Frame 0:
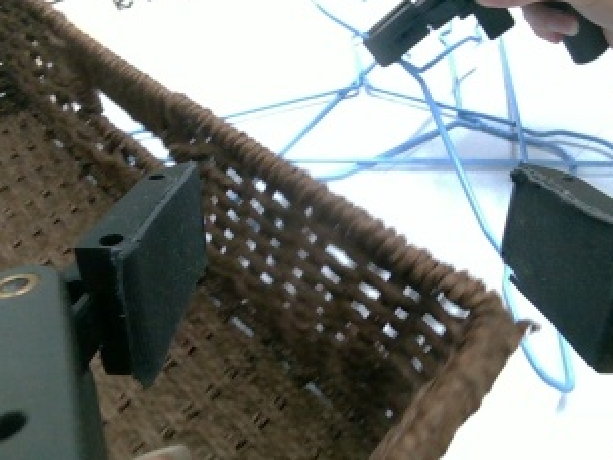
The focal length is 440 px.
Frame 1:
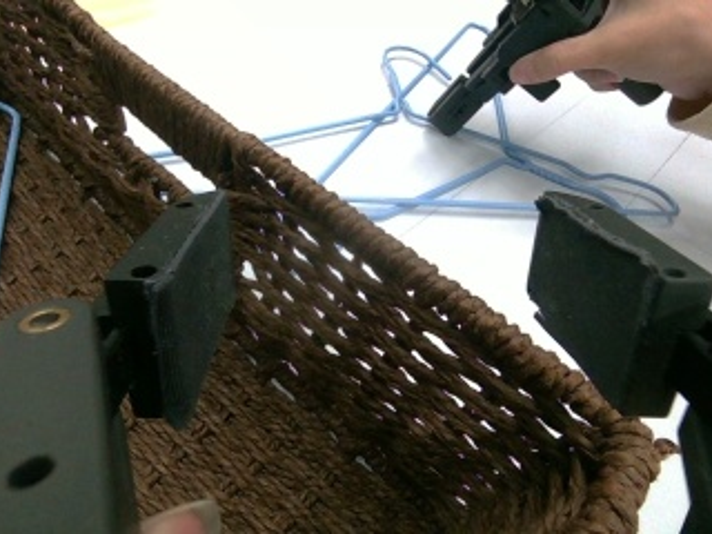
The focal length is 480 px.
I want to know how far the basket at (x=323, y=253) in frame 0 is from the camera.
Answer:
Approximately 14.7 centimetres.
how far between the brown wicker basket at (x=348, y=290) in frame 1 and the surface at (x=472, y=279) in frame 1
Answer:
Approximately 15.0 centimetres.
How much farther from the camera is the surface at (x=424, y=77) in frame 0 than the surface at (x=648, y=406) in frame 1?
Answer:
32.0 centimetres.
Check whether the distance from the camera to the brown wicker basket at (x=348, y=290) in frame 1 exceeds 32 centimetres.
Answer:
No.
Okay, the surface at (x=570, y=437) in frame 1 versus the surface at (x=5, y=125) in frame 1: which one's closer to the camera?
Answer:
The surface at (x=570, y=437) in frame 1.
